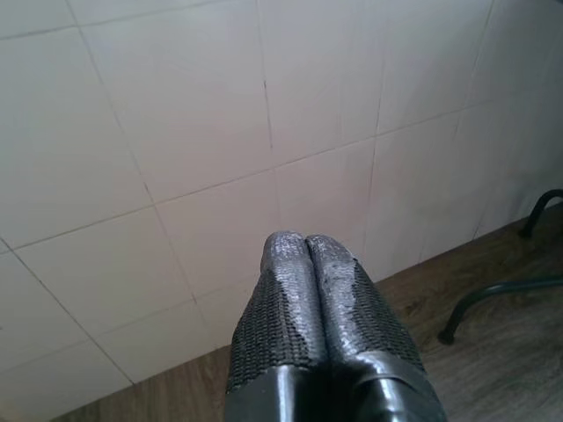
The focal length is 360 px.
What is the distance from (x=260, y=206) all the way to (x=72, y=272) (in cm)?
30.4

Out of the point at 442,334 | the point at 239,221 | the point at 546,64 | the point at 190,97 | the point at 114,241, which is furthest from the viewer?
the point at 442,334

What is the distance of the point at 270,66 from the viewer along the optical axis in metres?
0.464

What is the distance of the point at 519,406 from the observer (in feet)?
2.312

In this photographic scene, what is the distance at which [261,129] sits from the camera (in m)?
0.519

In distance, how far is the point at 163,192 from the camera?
1.689 ft

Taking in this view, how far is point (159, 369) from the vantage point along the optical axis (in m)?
0.780

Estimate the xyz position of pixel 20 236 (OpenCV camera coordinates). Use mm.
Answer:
(-345, 33, 465)

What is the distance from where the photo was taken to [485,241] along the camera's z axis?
3.323ft

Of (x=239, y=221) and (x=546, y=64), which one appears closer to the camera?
(x=239, y=221)

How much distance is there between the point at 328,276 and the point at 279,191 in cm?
54.0

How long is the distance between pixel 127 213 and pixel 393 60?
17.89 inches

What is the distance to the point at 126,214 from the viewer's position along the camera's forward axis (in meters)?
0.511

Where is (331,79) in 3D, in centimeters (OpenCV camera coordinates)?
(6.7, -18.9, 51.5)

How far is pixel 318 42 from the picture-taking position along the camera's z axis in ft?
1.552

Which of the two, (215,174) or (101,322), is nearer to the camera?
(215,174)

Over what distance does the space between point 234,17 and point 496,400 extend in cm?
83.0

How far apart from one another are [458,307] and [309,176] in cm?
43.0

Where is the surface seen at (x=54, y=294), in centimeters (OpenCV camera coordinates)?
(-35.4, 12.9, 54.5)

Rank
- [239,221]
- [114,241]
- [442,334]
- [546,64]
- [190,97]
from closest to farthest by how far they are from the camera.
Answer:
[190,97] < [114,241] < [239,221] < [546,64] < [442,334]

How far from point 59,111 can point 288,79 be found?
280 mm

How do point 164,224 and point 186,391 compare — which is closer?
point 164,224

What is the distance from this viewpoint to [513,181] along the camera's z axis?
919 millimetres
